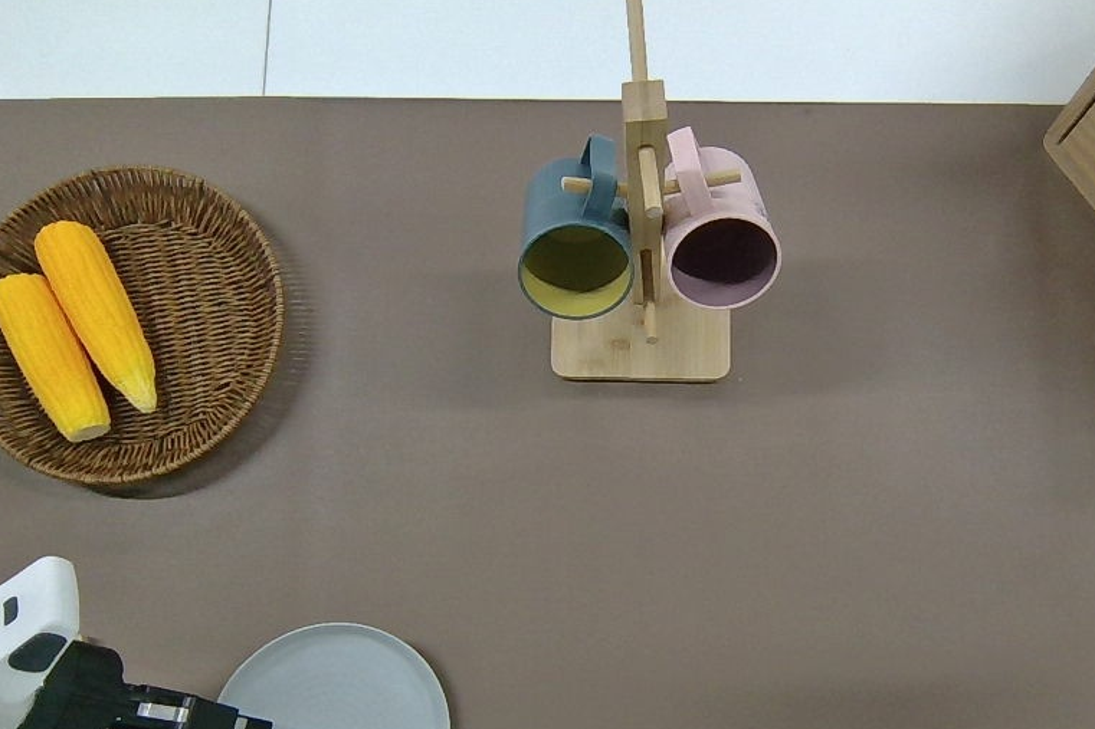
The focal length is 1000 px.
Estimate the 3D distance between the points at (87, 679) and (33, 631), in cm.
6.6
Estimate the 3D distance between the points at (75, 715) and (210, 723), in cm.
8.5
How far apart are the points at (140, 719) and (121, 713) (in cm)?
1.3
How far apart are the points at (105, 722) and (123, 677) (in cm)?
3.0
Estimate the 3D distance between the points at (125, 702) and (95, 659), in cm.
3.5
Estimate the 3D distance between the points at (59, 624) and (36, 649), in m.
0.021
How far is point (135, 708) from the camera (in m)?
0.680
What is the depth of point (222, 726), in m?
0.728
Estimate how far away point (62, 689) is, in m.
0.645
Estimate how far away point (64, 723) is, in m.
0.649
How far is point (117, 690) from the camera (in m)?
0.673
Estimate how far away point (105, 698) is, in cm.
66.6
